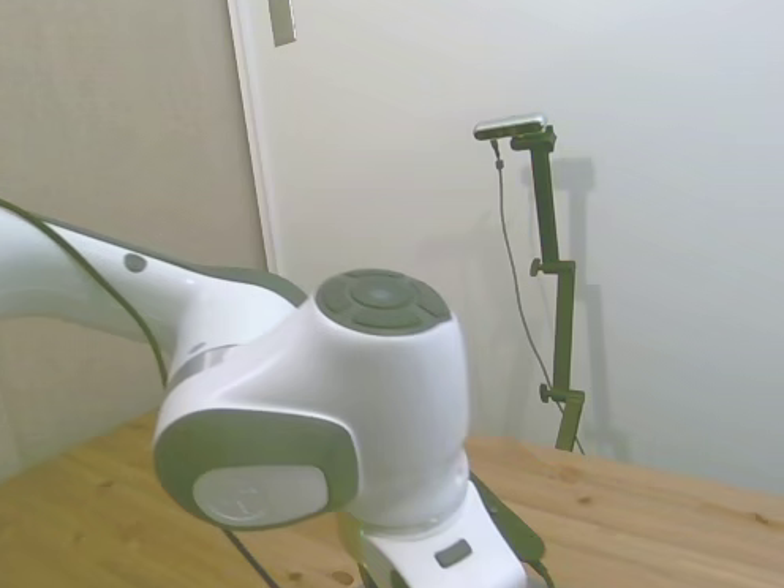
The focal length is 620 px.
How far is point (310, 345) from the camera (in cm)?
31.3
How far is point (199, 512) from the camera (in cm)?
33.5
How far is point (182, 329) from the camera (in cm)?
41.4
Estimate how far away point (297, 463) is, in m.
0.309
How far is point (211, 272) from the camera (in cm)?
42.6
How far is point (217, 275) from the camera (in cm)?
42.4
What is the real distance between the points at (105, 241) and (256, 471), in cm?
18.5
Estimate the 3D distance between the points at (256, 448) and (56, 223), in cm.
19.9
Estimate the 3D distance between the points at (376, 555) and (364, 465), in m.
0.072
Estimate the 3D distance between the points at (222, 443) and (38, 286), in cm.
15.9
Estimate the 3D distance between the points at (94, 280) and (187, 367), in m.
0.088
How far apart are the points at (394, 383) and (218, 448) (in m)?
0.093
